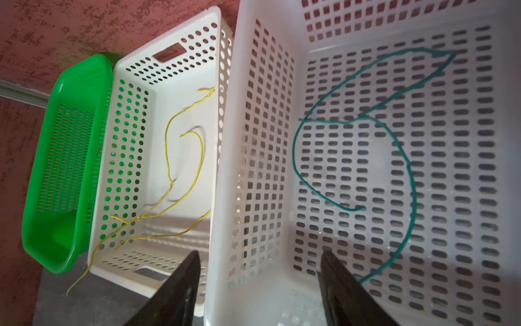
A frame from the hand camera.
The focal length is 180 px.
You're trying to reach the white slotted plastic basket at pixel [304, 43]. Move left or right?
right
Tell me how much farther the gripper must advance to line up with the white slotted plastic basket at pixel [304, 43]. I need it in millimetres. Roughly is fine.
213
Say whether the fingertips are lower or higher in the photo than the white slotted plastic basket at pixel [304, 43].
lower
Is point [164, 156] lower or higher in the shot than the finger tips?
higher
